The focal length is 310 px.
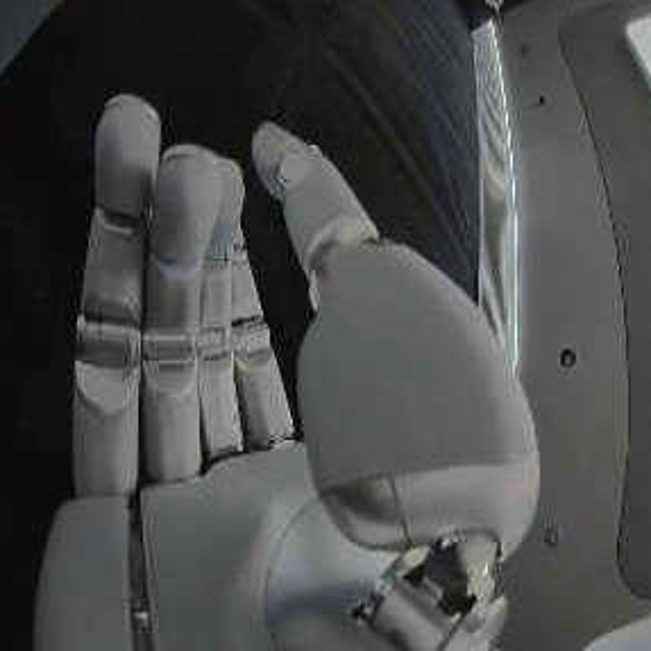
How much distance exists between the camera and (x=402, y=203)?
117.8 cm

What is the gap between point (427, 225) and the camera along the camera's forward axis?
132.6 centimetres

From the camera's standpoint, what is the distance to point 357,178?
3.134 ft

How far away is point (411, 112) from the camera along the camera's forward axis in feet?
4.122

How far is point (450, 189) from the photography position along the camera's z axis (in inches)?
60.80

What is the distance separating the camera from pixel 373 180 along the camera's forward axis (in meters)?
1.028

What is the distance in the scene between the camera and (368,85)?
1016mm

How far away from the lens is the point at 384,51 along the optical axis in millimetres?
1101

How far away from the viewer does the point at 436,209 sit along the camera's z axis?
1404 mm
